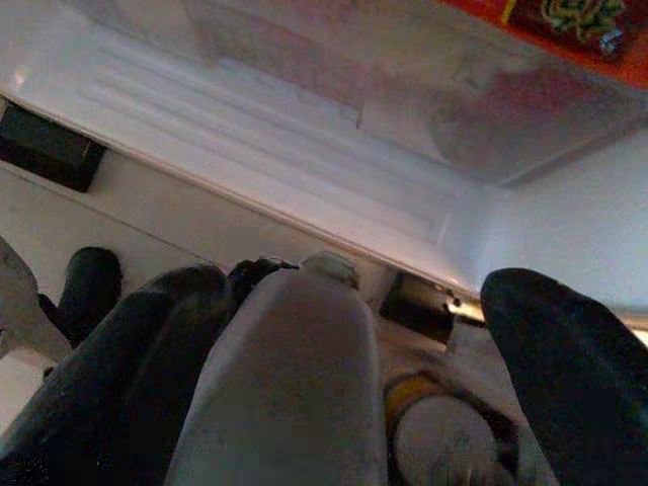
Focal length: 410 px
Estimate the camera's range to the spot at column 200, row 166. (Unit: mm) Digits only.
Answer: 489
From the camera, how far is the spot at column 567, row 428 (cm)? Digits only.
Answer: 7.2
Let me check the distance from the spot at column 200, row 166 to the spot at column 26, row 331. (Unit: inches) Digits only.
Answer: 9.6
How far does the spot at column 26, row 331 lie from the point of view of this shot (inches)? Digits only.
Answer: 15.5
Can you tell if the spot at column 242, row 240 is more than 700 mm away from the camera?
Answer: no
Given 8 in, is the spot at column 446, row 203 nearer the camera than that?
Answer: no
